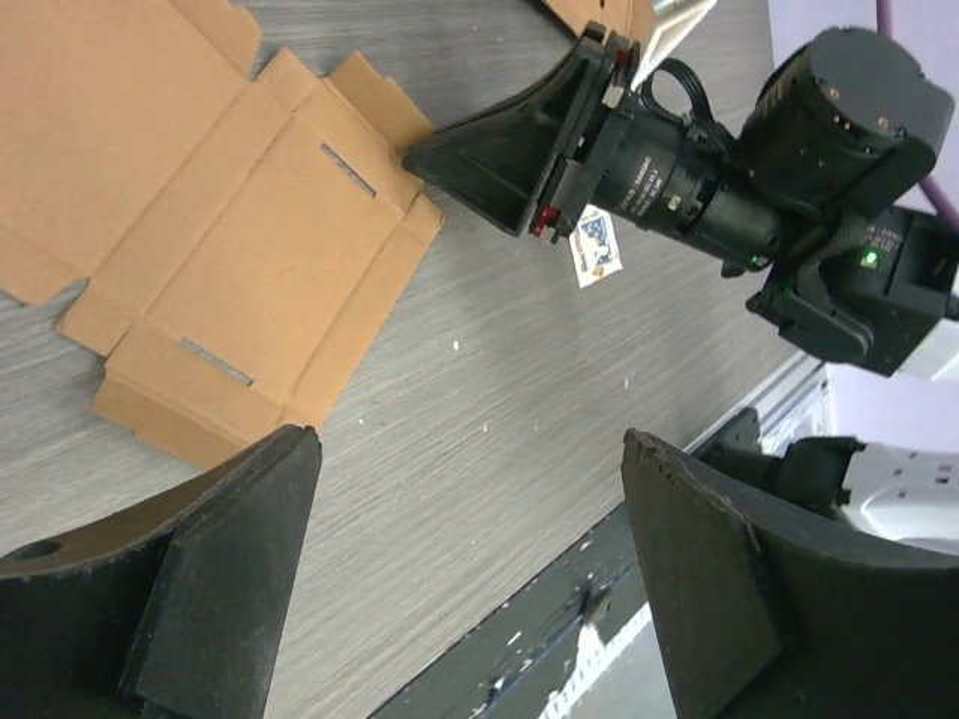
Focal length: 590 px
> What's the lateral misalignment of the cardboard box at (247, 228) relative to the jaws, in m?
left: 0.111 metres
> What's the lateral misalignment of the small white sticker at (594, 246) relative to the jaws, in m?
right: 0.095 metres
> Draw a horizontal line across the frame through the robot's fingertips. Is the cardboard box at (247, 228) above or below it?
above
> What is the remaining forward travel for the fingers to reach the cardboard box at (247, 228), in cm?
15.6 centimetres
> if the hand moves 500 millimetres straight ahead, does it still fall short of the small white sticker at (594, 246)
nope
